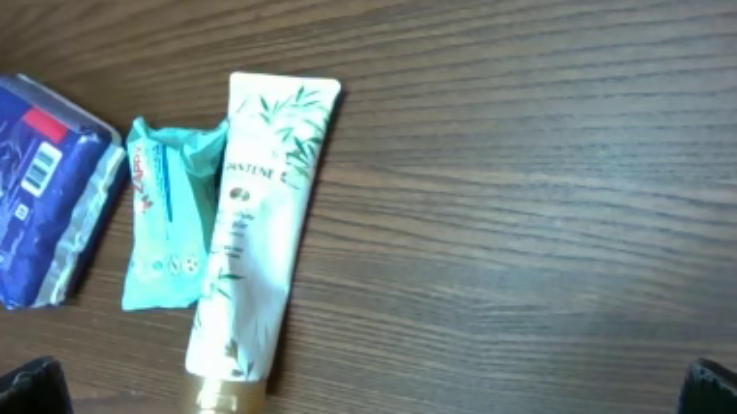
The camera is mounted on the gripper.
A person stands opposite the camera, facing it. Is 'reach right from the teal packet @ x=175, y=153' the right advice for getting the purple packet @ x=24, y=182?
Yes.
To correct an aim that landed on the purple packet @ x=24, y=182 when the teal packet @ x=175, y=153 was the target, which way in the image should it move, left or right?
Right.
